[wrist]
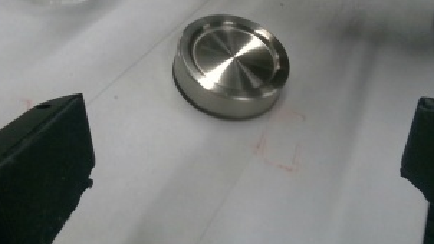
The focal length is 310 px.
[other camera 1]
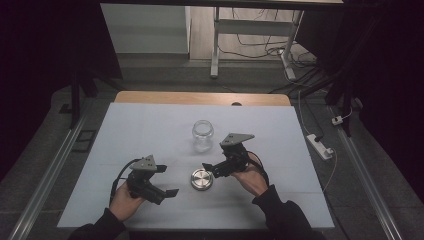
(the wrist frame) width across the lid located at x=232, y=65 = 6.8 centimeters
